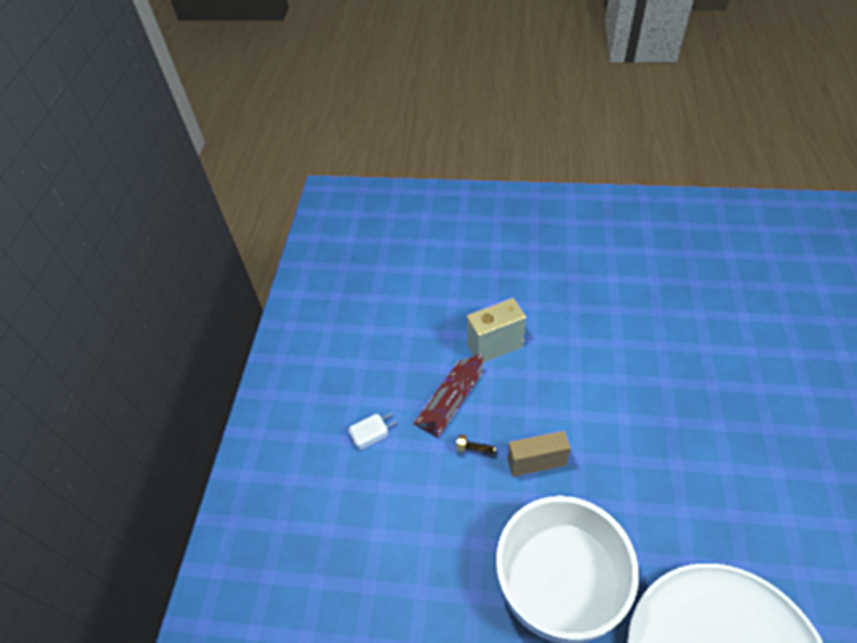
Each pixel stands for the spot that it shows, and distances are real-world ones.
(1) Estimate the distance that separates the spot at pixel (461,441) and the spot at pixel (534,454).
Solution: 3.5 in
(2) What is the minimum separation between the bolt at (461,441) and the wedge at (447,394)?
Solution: 0.9 in
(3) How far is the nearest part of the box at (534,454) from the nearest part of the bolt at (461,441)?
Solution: 0.6 in
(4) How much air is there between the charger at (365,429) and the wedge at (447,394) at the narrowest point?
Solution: 0.7 in
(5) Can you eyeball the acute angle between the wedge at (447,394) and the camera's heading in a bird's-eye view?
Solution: 37 degrees
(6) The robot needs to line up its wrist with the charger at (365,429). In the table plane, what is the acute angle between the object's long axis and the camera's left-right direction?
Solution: 28 degrees
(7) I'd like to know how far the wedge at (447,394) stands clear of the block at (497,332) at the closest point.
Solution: 0.3 in
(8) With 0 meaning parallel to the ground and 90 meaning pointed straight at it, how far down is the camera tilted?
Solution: 53 degrees
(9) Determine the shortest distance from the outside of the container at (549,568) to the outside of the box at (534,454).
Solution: 2.1 in
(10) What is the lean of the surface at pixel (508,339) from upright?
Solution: 0 degrees
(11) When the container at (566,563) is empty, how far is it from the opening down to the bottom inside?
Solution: 1.9 in
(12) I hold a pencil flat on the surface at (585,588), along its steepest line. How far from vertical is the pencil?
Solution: 90 degrees
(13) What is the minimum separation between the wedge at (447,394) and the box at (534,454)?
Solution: 3.3 in
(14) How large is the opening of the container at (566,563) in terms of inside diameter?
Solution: 4.9 in
